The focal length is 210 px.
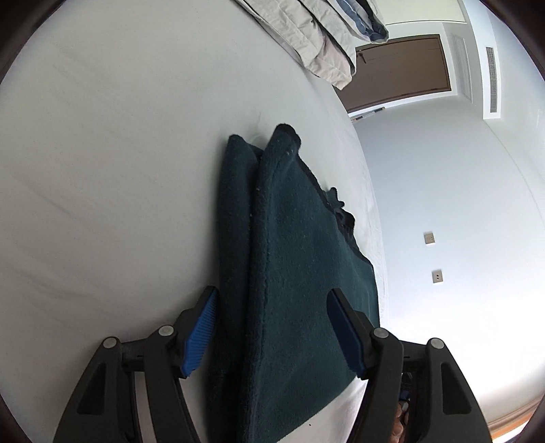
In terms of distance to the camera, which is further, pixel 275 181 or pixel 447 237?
pixel 447 237

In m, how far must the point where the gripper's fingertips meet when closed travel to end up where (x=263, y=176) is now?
0.079

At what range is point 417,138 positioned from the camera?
180.7 centimetres

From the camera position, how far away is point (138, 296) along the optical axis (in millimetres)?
73

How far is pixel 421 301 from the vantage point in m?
1.291

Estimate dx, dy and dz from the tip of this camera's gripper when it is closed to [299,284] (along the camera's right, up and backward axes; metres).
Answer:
(0.021, -0.004, -0.032)

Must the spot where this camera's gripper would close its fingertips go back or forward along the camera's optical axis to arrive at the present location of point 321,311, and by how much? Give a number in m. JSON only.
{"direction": "forward", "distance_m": 0.053}

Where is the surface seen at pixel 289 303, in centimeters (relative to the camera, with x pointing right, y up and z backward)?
(1.1, -4.8, -14.4)

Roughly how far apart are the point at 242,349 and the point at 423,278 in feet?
5.820

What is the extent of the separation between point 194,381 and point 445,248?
6.269 ft

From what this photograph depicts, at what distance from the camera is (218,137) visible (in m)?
0.136

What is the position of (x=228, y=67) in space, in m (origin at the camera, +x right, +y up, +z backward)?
(-0.046, 0.173, -0.161)

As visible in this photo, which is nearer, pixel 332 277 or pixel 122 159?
pixel 122 159

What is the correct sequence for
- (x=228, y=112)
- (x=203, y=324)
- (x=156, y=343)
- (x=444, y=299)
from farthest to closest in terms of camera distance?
(x=444, y=299) > (x=228, y=112) > (x=203, y=324) > (x=156, y=343)

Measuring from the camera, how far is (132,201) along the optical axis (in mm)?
79

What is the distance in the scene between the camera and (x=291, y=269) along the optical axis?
0.512 ft

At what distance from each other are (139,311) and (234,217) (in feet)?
0.247

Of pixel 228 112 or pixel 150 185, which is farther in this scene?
pixel 228 112

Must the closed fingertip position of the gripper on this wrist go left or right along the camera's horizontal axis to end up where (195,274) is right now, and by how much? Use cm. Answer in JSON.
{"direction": "left", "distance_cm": 4.0}

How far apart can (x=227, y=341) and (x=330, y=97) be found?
36.68 inches

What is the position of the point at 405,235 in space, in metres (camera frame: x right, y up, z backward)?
(1.157, 0.000, -1.572)

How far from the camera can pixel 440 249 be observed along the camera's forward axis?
132.8 cm

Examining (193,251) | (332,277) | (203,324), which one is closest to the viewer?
(203,324)

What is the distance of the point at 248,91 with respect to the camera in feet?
0.608

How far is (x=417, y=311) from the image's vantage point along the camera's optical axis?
1.283 metres

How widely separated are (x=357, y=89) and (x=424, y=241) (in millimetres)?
2071

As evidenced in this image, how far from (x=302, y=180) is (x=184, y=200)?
12.6 cm
